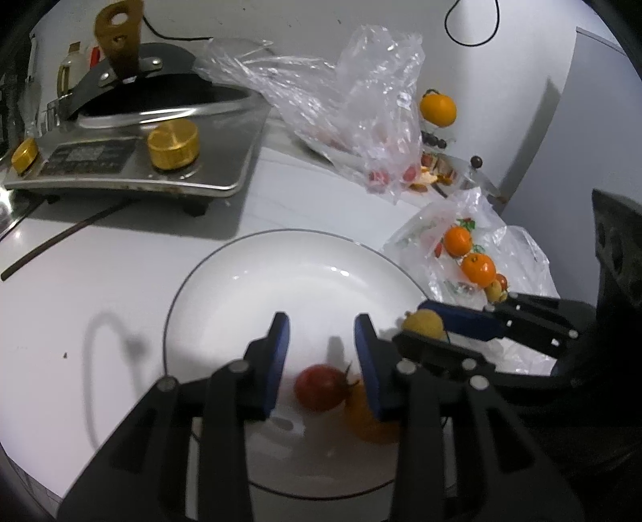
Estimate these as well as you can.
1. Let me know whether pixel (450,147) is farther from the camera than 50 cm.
Yes.
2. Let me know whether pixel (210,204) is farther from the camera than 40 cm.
No.
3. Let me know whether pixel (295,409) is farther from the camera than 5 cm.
Yes.
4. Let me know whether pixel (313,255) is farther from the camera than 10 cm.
Yes.
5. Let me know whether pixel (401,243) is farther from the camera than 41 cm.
No.
